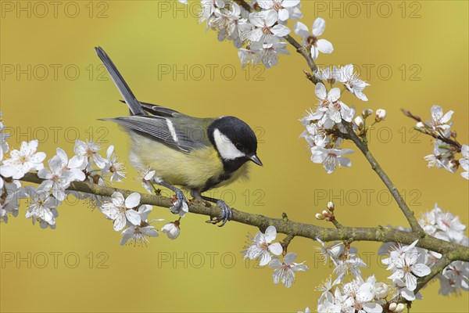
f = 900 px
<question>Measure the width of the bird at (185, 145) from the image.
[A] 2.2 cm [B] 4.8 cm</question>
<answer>B</answer>
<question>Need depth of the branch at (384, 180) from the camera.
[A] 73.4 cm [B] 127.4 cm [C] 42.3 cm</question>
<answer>C</answer>
